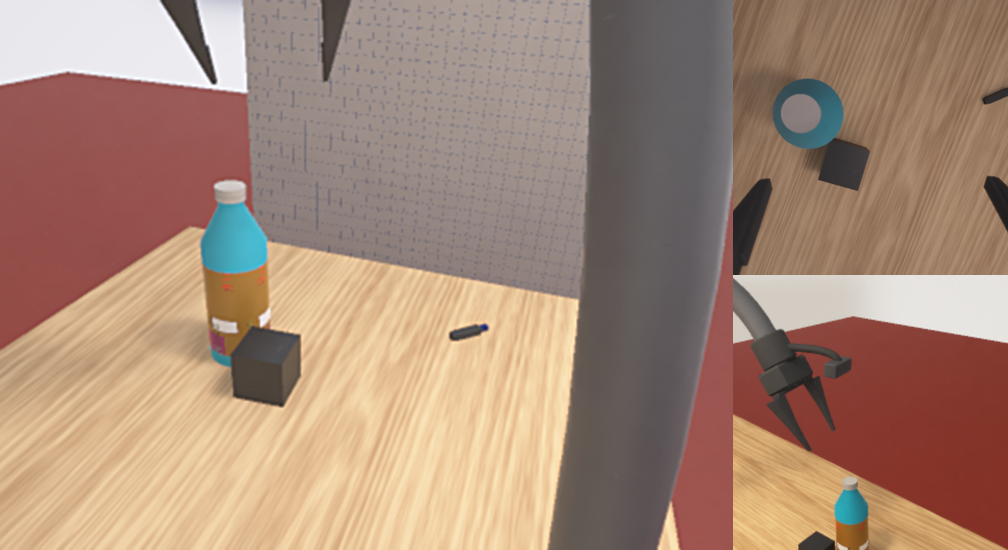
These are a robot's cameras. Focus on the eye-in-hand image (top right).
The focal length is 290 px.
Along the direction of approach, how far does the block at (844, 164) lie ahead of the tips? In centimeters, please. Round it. 20 centimeters
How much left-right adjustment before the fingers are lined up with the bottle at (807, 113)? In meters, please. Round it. left by 0.05 meters
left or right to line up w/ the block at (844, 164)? left
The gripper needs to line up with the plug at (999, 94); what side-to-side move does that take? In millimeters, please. right by 204 millimeters
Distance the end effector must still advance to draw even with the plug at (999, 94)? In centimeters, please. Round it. 30 centimeters
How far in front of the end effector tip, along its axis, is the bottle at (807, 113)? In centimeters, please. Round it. 11 centimeters
